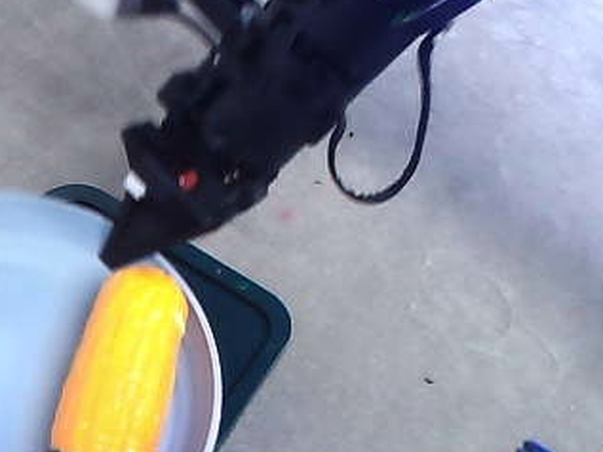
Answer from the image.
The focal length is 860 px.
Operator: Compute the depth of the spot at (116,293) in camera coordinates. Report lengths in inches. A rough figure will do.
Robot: about 16 in
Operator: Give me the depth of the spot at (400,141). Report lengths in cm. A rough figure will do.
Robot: about 61 cm
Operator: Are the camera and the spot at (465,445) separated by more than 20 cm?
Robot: yes
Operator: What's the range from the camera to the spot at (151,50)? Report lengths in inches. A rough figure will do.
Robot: about 24 in
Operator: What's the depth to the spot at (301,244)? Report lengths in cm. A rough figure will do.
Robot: about 53 cm
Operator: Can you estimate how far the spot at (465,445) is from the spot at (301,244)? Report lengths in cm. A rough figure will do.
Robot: about 15 cm
